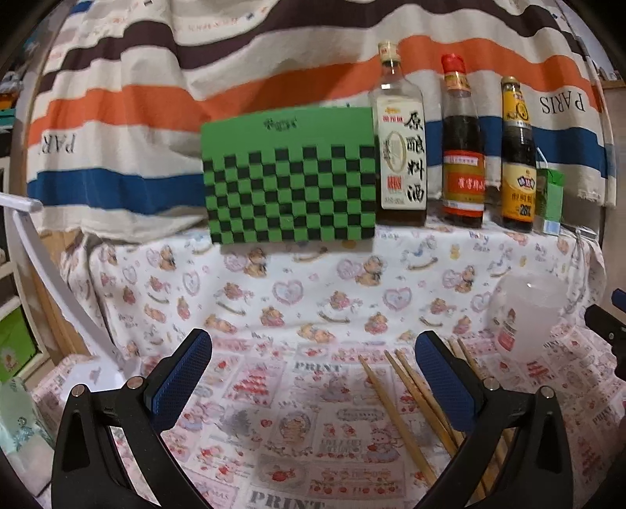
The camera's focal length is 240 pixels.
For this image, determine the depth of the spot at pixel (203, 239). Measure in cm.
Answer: It's roughly 27 centimeters from the lens.
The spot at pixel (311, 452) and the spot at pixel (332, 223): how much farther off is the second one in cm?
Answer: Around 8 centimeters, I think.
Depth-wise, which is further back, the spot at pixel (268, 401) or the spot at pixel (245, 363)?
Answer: It's the spot at pixel (245, 363).
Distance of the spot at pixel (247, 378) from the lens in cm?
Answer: Roughly 24 centimeters.
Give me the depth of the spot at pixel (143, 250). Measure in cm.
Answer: About 28 centimeters from the camera.
